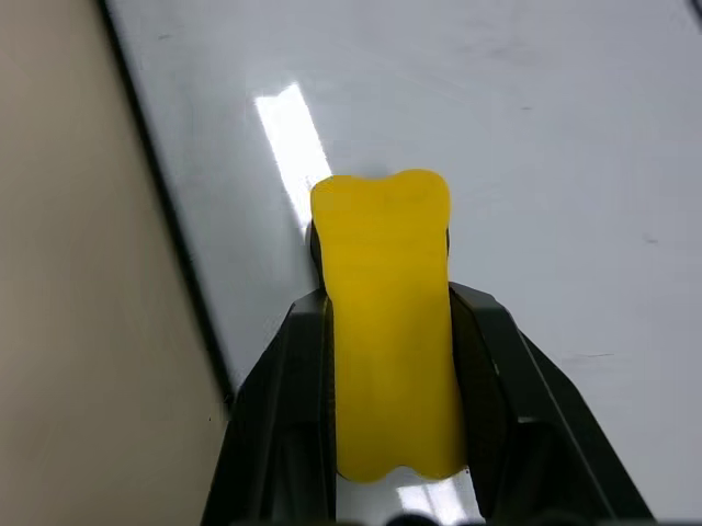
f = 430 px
How far from the camera would you say the surface at (448, 48) is in centimetres?
Approx. 12.7 centimetres.
distance camera the eraser near (386, 319)
Report lengths in centimetres.
Approx. 8.6 centimetres.
Guess how far the surface at (360, 296) is from the lens. Report lengths in centimetres.
Approx. 8.7 centimetres.
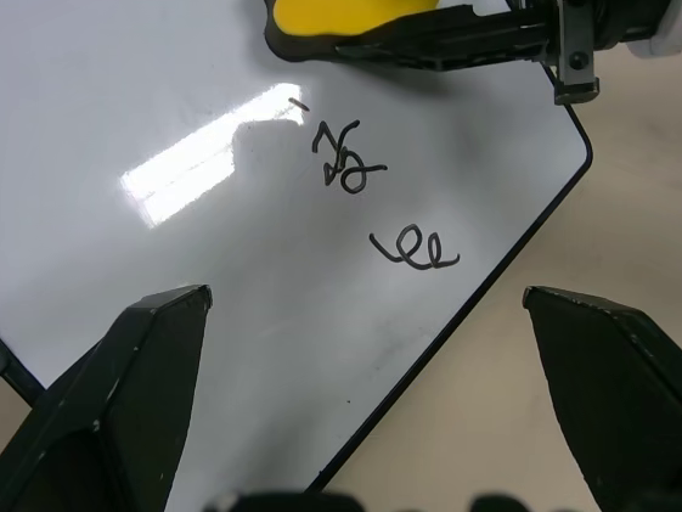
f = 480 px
How far from the camera would you say the drawings near (350, 169) is in centimetres?
Approx. 17.7 centimetres.
distance camera the surface at (218, 195)
Report lengths in centimetres.
Approx. 15.0 centimetres.
Guess how far the surface at (332, 327) is from the lens. Report lengths in centimetres.
Approx. 16.3 centimetres.
